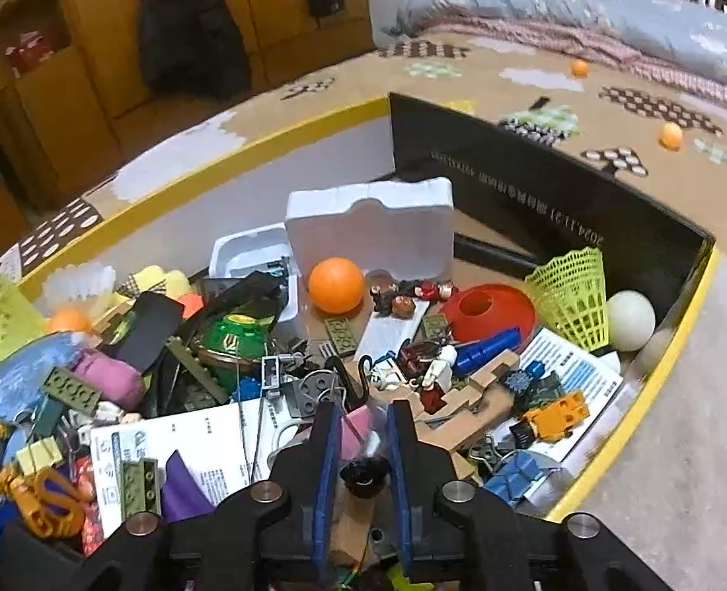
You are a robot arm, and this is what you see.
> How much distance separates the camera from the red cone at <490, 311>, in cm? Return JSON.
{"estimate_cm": 23.4}
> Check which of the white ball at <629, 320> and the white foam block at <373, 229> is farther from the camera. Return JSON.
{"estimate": "white foam block"}
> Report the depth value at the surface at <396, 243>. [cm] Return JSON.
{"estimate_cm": 27.7}
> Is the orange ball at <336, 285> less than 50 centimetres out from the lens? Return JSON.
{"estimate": true}
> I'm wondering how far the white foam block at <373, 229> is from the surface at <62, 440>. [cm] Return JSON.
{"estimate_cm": 22.7}
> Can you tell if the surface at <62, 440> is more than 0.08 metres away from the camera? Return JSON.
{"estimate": true}
